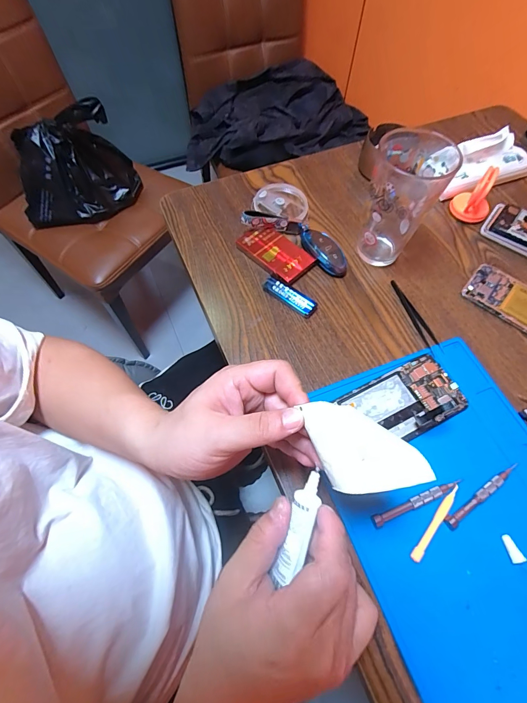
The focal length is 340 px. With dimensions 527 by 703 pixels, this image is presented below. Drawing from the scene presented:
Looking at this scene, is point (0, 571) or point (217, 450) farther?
point (0, 571)

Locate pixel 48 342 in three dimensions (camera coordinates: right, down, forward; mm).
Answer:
(-237, -10, 370)

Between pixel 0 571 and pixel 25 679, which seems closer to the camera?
pixel 25 679

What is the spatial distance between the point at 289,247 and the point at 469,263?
0.832 ft

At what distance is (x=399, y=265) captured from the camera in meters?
0.467

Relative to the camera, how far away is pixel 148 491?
1.270ft

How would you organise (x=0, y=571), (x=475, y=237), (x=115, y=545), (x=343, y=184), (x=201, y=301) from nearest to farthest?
1. (x=0, y=571)
2. (x=115, y=545)
3. (x=201, y=301)
4. (x=475, y=237)
5. (x=343, y=184)

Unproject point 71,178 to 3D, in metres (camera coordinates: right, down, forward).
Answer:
(-0.494, -0.444, 0.864)

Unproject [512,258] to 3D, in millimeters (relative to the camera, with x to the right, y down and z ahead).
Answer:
(353, -131, 476)

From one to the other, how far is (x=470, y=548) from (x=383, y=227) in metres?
0.398

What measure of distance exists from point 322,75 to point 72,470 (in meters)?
1.291

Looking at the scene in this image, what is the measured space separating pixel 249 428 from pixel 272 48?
1405 mm

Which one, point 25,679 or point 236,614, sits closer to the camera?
point 236,614

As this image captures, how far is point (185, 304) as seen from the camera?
1301mm

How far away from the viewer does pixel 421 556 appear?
0.998 ft

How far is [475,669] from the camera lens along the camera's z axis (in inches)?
10.78

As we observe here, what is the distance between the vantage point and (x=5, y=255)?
1.614 metres

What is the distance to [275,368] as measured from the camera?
244 millimetres

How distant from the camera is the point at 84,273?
85.8 centimetres

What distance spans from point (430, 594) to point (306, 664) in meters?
0.179

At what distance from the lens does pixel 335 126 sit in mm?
1020

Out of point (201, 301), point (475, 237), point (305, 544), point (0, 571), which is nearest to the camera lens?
point (305, 544)

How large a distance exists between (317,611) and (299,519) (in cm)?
5.2
